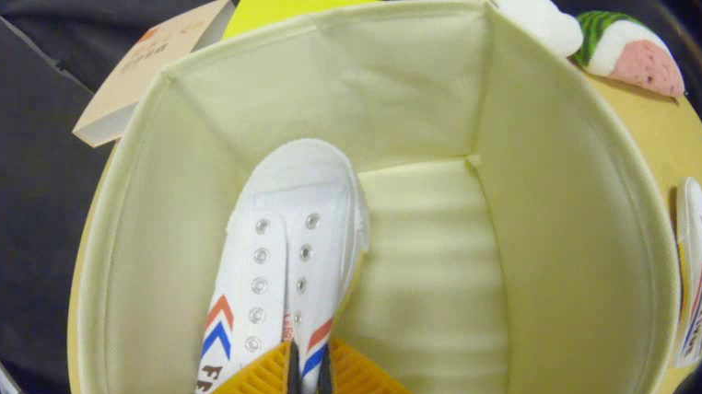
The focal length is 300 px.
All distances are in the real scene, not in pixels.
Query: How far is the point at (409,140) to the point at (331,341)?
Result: 16.2 cm
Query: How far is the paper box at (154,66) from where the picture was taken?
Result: 22.7 cm
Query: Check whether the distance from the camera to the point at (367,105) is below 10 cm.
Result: no
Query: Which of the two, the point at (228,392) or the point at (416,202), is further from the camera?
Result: the point at (416,202)
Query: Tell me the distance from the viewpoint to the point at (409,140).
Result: 21.3 cm
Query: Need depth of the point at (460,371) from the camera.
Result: 15.8 cm
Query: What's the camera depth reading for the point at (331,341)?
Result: 12.5 cm
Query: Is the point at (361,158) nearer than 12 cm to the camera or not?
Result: no
